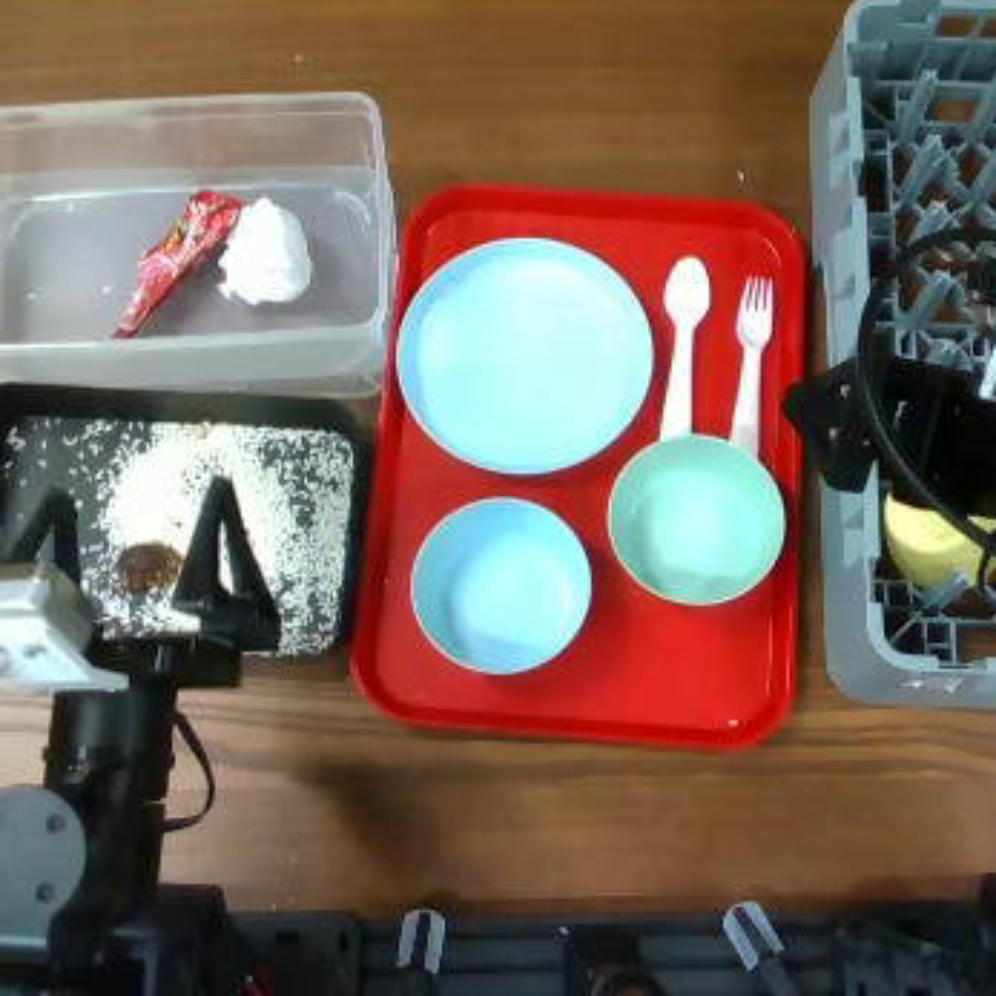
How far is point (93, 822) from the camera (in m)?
0.537
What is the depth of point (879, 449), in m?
0.609
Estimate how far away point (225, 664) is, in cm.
64.5
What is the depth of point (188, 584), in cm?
61.3
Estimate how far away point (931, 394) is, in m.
0.595
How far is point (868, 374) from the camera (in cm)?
60.1
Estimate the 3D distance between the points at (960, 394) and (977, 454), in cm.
2.9
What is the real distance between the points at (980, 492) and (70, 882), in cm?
42.7
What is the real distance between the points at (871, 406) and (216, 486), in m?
0.318
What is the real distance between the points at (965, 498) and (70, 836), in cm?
42.1
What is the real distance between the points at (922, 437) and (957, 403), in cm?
2.3
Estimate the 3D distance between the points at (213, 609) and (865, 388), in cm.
31.6
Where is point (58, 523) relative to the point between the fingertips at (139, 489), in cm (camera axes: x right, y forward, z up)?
-4.6, 1.2, -1.8
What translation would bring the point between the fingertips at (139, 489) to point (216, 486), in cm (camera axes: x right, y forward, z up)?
4.6, -2.3, 0.2
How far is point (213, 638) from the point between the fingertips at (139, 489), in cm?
8.8
